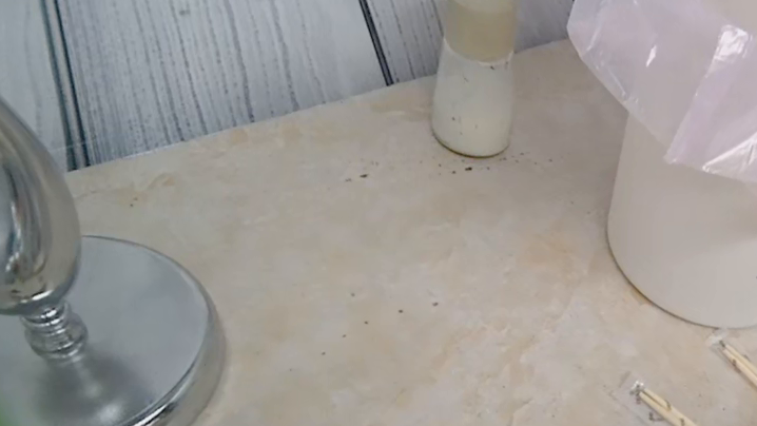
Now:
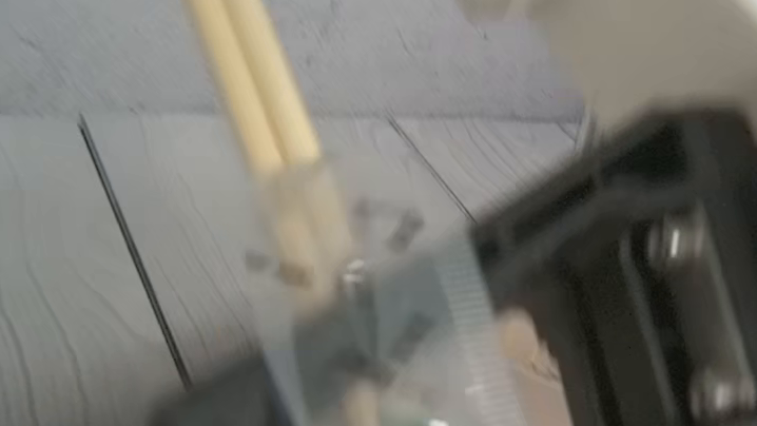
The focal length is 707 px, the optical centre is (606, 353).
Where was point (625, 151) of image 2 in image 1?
moved
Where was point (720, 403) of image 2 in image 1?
moved
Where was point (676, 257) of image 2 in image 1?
moved
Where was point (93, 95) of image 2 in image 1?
out of view
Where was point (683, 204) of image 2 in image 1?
moved
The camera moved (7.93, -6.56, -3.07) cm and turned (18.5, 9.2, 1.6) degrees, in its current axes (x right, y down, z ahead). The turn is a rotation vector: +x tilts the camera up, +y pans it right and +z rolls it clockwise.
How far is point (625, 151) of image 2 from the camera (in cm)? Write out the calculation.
Same point in image 1: it moved, so can't triangulate
Depth ≈ 9.6 cm
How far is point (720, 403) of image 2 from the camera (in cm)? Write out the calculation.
Same point in image 1: it moved, so can't triangulate
Depth ≈ 9.4 cm
